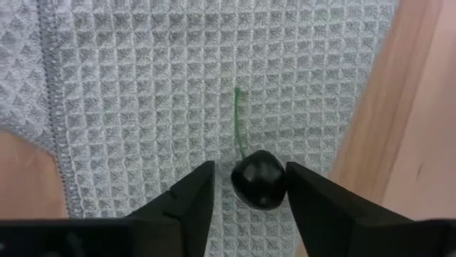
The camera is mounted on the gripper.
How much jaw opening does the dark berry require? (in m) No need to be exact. 0.02
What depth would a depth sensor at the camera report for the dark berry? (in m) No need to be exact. 0.10
